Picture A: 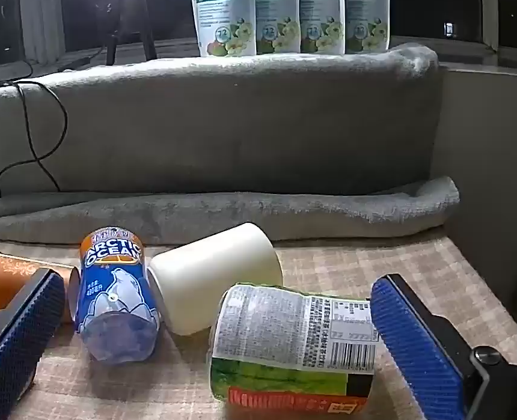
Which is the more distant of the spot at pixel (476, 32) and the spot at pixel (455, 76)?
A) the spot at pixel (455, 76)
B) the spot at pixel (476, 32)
B
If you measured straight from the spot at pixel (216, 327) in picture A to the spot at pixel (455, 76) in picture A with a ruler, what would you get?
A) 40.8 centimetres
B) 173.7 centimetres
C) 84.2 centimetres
A
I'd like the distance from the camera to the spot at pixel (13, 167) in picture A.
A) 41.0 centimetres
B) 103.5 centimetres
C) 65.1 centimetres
A
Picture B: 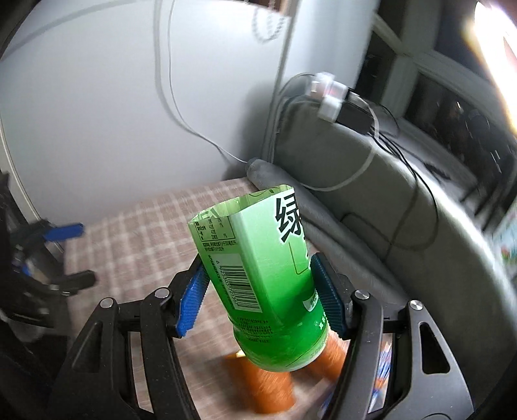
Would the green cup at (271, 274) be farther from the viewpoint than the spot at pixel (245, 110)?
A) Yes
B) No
B
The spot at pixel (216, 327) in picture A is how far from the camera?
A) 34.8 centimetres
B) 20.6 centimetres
B
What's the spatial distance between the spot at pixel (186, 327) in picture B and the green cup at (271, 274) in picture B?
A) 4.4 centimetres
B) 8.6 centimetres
A
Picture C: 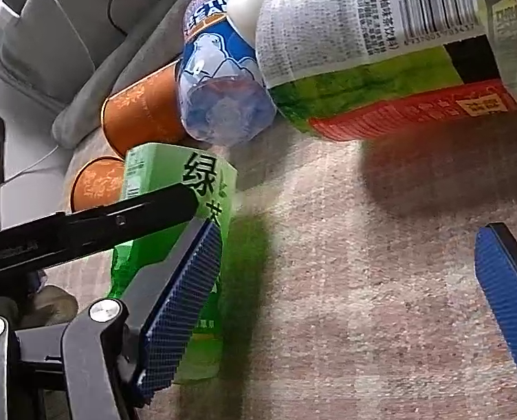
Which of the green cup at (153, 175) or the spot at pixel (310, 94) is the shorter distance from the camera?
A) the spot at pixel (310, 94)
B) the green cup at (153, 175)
A
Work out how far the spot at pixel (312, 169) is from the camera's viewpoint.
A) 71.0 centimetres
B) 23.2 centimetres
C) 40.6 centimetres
B
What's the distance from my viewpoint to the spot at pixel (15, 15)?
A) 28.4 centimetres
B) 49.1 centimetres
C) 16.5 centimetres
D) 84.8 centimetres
B
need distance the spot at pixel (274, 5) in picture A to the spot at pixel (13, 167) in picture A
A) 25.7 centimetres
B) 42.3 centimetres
B
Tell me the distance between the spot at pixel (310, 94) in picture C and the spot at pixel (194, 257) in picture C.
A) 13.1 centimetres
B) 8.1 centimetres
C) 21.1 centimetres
B
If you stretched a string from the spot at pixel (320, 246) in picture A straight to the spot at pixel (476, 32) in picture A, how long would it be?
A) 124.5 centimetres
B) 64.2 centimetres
A
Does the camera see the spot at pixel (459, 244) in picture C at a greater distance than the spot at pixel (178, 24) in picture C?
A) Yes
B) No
B
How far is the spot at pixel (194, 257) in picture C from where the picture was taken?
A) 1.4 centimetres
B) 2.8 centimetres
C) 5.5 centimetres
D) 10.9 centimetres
D
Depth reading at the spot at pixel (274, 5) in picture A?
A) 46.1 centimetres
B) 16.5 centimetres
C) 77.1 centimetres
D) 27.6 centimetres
A
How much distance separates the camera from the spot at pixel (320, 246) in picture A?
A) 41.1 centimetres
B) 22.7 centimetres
A
